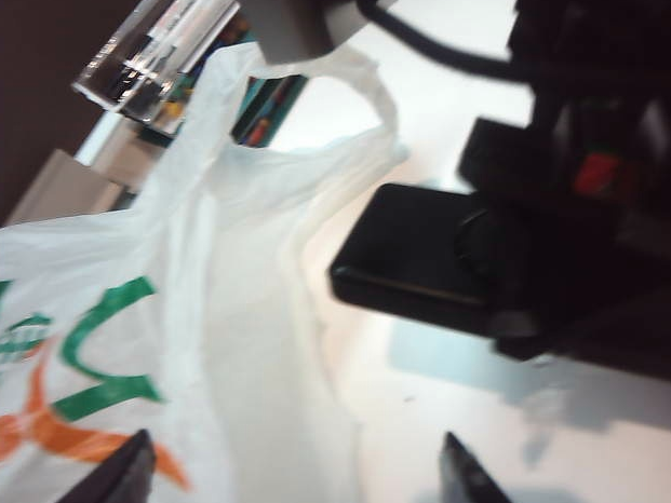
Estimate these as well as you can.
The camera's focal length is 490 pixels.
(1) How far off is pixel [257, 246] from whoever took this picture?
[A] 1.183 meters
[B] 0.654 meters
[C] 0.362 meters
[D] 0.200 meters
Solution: C
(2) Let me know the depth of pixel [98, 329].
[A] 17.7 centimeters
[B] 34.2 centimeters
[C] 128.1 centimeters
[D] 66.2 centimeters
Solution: A
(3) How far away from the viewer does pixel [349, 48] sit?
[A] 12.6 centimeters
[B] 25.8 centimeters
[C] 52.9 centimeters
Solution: B
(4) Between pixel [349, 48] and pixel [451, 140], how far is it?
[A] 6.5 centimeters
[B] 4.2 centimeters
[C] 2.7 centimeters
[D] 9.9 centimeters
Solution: D
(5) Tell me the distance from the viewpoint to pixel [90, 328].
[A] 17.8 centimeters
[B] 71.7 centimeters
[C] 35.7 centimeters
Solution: A
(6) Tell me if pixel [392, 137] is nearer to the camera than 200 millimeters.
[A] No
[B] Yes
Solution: A
